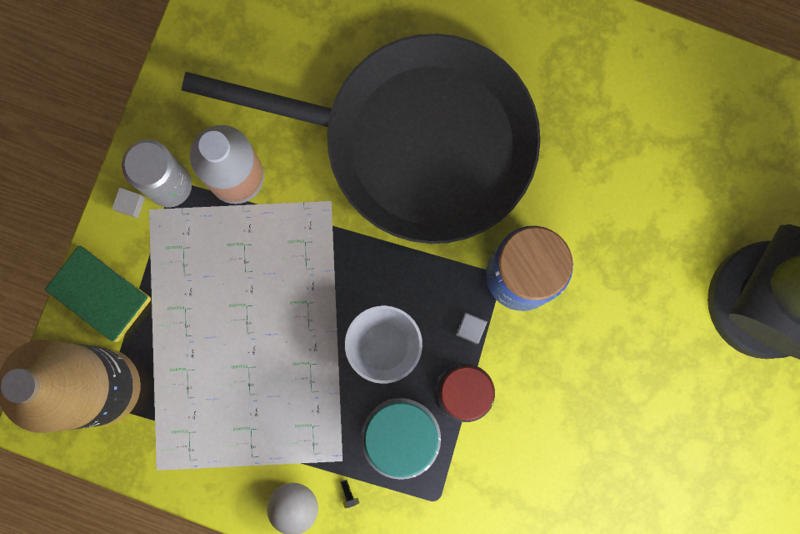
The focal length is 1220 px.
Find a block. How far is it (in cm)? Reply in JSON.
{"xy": [471, 328], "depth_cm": 136.6}
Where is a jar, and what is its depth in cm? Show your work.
Location: (464, 393)
Edge pixels: (433, 392), (494, 392)
Span in pixels = 494 − 433 = 61 px
Real span ≈ 6.4 cm
Depth = focal length × real span / span in pixels = 1220 × 6.4 / 61 = 128.0 cm
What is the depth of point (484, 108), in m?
1.415
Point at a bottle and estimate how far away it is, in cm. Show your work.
Location: (67, 386)
Edge pixels: (70, 343), (70, 429)
Span in pixels = 429 − 343 = 86 px
Real span ≈ 8.1 cm
Depth = focal length × real span / span in pixels = 1220 × 8.1 / 86 = 114.9 cm
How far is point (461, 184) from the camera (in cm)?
140.6
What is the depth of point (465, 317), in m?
1.368
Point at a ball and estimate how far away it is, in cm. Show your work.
Location: (292, 508)
Edge pixels: (267, 508), (317, 508)
Span in pixels = 317 − 267 = 50 px
Real span ≈ 5.5 cm
Depth = focal length × real span / span in pixels = 1220 × 5.5 / 50 = 134.2 cm
